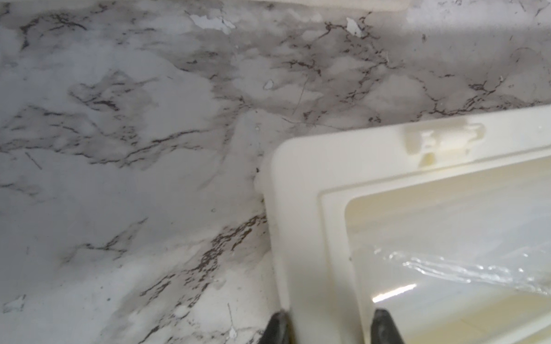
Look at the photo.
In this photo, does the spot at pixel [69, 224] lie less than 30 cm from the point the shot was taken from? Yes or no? Yes.
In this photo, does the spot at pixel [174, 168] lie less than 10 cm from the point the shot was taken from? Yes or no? No.
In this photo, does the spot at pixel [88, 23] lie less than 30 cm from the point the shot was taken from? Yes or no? Yes.
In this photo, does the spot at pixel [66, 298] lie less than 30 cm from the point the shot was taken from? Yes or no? Yes.
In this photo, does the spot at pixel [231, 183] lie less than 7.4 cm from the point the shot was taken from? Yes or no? No.
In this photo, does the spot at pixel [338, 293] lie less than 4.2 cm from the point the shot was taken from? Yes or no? No.
